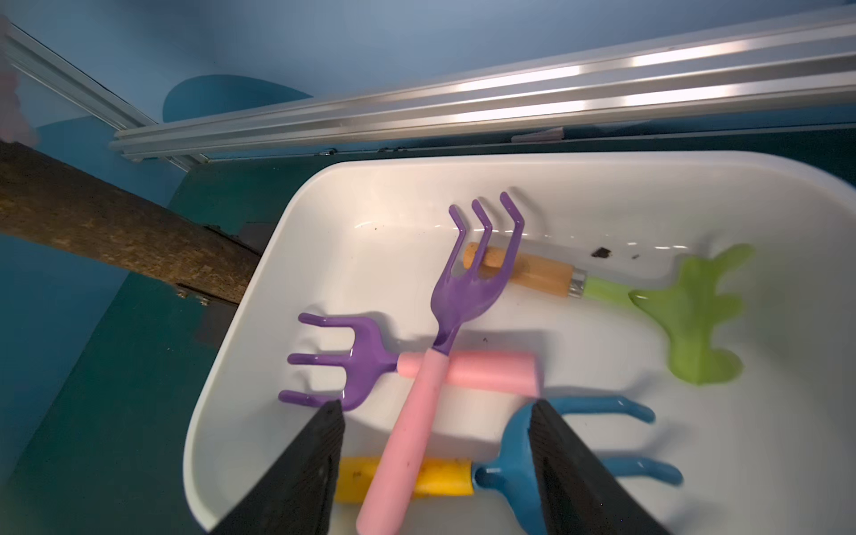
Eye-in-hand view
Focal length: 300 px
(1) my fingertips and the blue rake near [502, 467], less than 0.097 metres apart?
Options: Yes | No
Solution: No
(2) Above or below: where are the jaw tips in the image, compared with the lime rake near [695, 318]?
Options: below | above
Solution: below
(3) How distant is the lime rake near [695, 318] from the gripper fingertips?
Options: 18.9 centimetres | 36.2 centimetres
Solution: 18.9 centimetres
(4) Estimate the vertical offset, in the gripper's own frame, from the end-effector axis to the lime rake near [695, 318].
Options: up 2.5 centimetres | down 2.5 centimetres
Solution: down 2.5 centimetres
